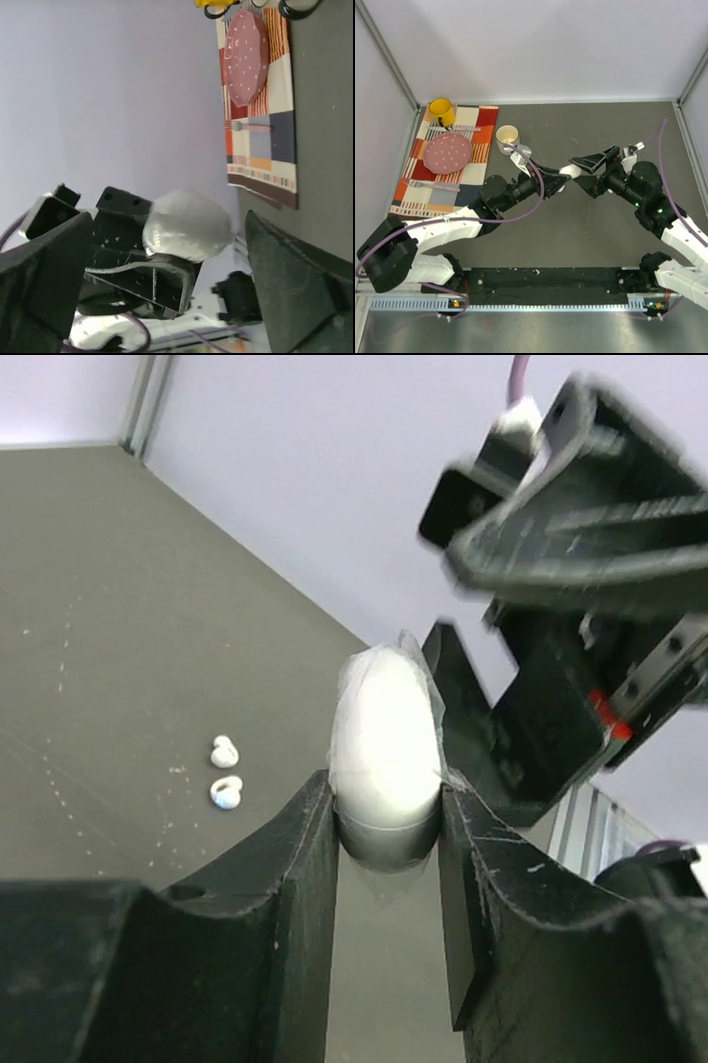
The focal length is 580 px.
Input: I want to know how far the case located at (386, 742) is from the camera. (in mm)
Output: 128
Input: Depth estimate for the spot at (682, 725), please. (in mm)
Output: 660
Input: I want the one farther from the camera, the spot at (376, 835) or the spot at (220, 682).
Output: spot at (220, 682)
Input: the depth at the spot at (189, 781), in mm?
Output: 440
